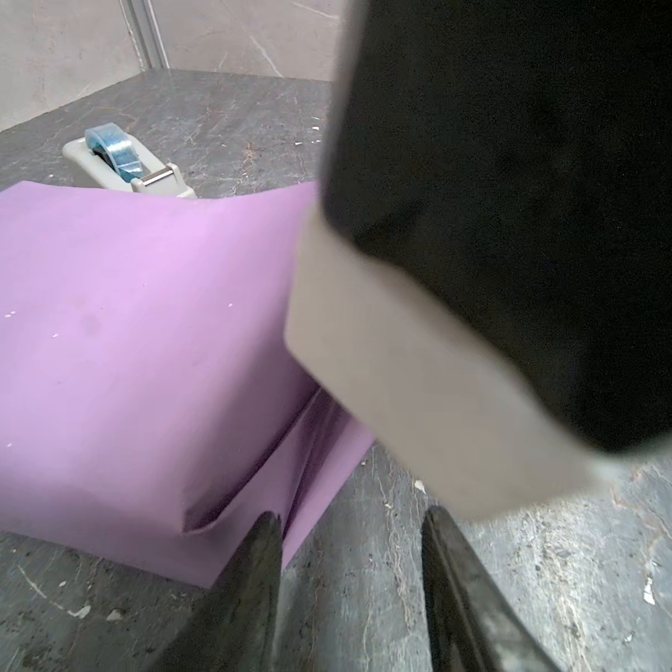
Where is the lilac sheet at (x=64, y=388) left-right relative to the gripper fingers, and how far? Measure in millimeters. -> left: 83 millimeters
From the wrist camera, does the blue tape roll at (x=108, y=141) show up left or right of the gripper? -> left
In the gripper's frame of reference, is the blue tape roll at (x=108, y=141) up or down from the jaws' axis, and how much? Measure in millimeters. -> up: 71 millimeters
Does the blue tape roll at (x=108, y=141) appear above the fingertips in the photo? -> yes
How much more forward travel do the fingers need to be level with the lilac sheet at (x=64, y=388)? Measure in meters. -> approx. 0.029 meters
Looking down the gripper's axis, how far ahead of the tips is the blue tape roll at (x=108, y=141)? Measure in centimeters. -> approx. 27.1 centimeters
